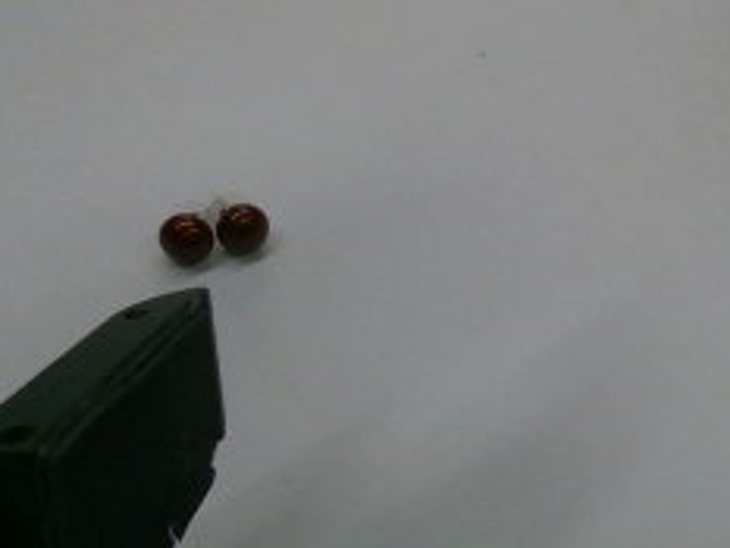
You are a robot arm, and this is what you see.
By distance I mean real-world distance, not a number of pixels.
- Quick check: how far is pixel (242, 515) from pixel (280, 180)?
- My estimate is 8.6 centimetres.
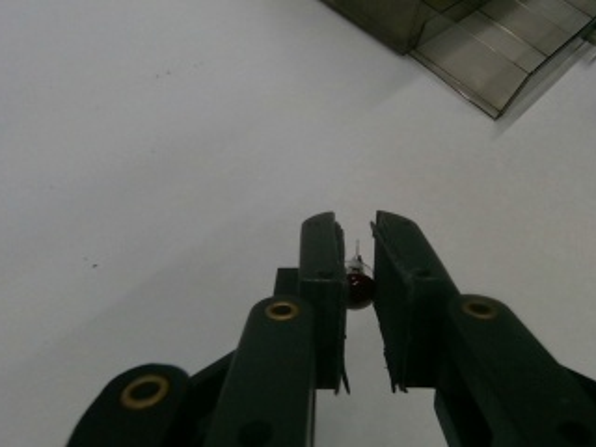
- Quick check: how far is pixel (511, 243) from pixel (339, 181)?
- My estimate is 8.2 centimetres.
